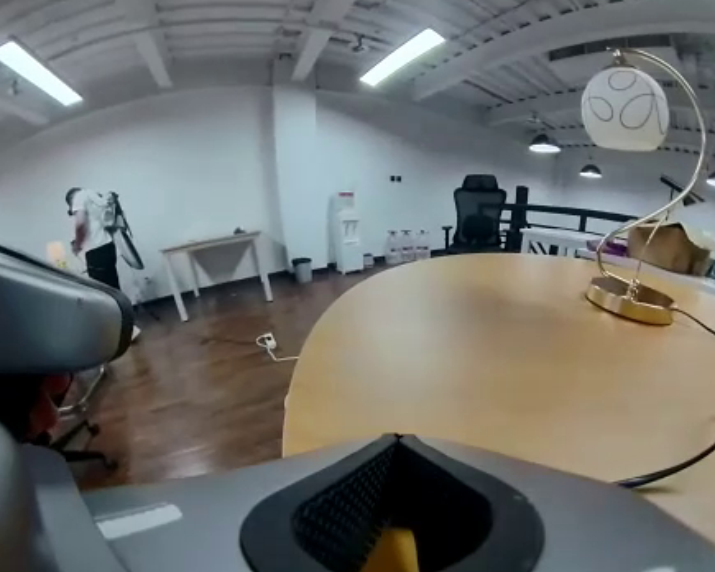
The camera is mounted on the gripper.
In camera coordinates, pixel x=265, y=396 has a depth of 123 cm.
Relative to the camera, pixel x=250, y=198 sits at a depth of 321 cm.
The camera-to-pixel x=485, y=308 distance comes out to 30 cm.
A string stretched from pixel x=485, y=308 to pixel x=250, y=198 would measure 352 cm.
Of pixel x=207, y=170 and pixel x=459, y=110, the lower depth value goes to pixel x=207, y=170.
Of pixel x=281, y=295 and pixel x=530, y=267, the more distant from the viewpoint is pixel x=281, y=295.
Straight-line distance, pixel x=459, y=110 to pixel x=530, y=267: 483 cm.
